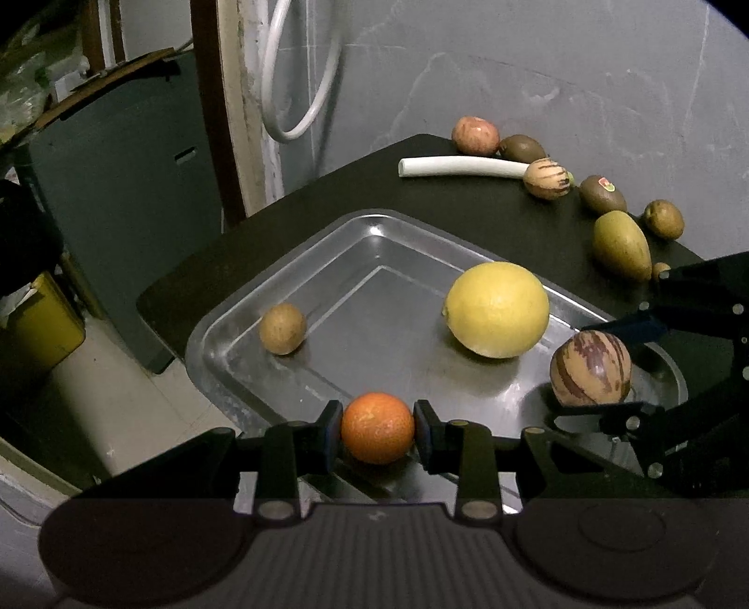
- Suppose the pale striped round fruit at <591, 368> stays put and the small brown round fruit at <282, 328> is blown toward it. Would the small brown round fruit at <282, 328> drift to the right in the photo?
1) no 2) yes
- 2)
- If the robot clears objects from left to right in the image, which does it pick first, the small brown round fruit at <282, 328> or the pale striped round fruit at <591, 368>?
1) the small brown round fruit 2) the pale striped round fruit
- 1)
- If the camera's far clipping plane were pulled steadily inward, which of the small brownish fruit at <521, 149> or the small brown round fruit at <282, 328> would get clipped first?
1) the small brownish fruit 2) the small brown round fruit
- 1)
